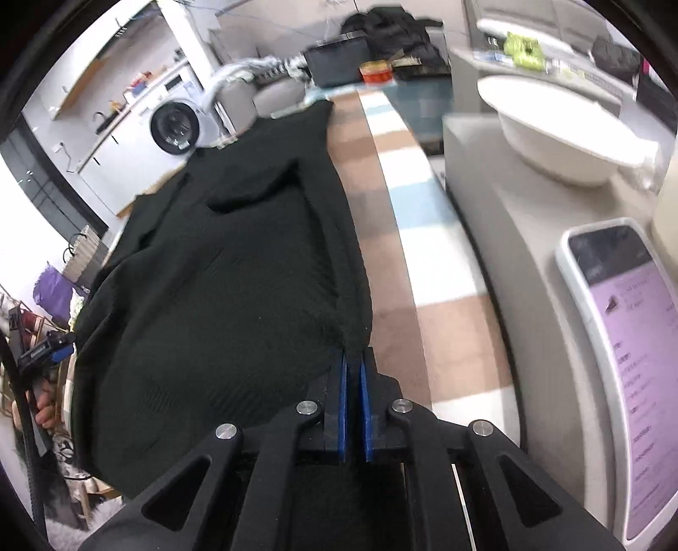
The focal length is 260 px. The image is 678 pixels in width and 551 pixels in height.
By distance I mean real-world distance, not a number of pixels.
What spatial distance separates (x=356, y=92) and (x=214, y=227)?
1.611 feet

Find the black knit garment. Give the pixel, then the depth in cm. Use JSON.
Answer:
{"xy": [237, 271], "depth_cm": 22.4}

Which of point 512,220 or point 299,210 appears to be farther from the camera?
point 299,210

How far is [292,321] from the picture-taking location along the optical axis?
0.177m

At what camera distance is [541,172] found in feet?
0.469

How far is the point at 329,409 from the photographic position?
0.077m

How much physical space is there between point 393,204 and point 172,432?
0.287m

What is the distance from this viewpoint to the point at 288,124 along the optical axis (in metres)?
0.395

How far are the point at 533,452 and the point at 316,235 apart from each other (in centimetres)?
24.3

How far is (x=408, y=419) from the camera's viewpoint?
0.229ft

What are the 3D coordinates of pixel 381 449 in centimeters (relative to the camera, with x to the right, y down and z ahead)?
(0.9, 4.3, 6.3)

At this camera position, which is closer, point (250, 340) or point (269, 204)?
point (250, 340)

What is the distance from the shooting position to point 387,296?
0.195 meters

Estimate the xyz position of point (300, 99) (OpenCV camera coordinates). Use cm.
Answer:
(-32.9, -132.5, 137.5)

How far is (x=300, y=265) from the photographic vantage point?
20.7 cm

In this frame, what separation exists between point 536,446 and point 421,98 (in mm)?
1119

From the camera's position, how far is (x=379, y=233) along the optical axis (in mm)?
229

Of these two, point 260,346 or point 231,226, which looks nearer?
point 260,346
